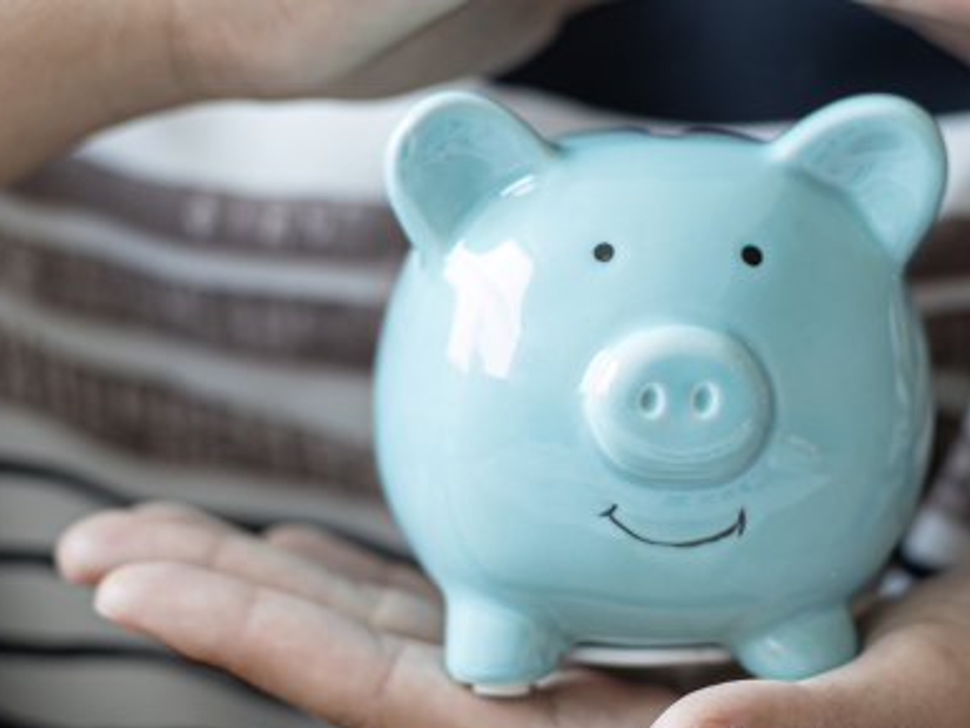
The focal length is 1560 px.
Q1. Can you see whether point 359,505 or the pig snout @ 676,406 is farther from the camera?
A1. point 359,505

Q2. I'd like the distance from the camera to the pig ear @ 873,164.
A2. 25.6 centimeters

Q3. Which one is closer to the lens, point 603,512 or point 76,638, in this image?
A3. point 603,512

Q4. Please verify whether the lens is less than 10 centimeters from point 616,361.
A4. nope

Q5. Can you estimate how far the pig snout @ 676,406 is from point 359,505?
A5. 15.6 centimeters

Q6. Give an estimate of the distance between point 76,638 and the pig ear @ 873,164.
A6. 23.2 centimeters

